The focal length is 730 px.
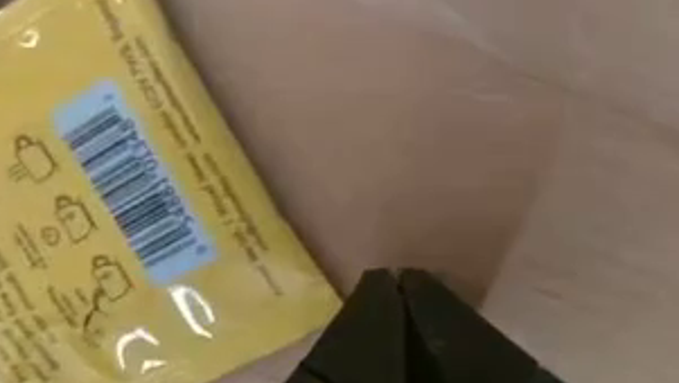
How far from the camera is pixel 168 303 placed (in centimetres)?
11.3

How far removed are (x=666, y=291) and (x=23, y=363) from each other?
3.94 inches

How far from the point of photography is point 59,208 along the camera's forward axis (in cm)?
11.3

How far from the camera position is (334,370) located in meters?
0.07

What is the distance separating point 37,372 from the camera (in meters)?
0.12

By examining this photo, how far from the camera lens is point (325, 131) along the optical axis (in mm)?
104

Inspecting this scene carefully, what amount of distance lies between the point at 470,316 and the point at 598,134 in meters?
0.03

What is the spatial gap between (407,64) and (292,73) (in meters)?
0.02

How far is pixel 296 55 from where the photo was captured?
102 millimetres

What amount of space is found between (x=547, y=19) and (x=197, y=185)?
54 mm

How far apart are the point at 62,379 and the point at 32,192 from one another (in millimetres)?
32

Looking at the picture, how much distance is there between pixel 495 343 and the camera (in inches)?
3.15

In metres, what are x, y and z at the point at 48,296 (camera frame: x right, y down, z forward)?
(-0.046, 0.017, 0.117)

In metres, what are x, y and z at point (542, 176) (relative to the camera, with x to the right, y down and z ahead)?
(0.027, -0.002, 0.099)

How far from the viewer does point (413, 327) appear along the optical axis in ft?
0.28

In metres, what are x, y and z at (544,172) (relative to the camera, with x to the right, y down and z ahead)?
(0.028, -0.003, 0.098)

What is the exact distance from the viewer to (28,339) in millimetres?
120

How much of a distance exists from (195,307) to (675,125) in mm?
72
